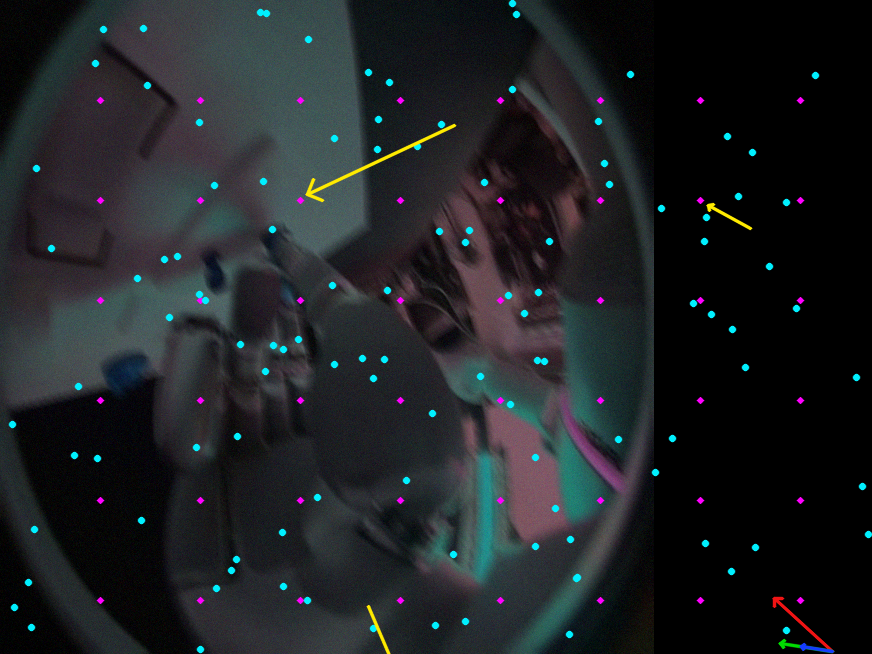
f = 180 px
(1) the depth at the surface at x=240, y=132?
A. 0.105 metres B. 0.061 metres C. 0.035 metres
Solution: B
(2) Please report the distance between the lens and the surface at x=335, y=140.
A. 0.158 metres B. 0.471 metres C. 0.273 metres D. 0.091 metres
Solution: D
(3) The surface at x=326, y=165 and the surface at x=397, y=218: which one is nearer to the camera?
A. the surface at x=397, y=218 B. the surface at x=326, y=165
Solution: B
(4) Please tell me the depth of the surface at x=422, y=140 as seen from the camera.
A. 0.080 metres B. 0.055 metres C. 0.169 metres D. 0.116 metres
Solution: D
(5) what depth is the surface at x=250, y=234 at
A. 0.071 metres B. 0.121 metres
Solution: B
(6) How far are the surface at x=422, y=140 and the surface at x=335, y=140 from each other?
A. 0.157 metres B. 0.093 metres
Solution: B
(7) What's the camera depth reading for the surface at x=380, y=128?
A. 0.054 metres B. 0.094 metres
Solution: B
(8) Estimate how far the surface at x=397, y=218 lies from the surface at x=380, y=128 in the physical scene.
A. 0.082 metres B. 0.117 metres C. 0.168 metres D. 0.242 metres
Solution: C
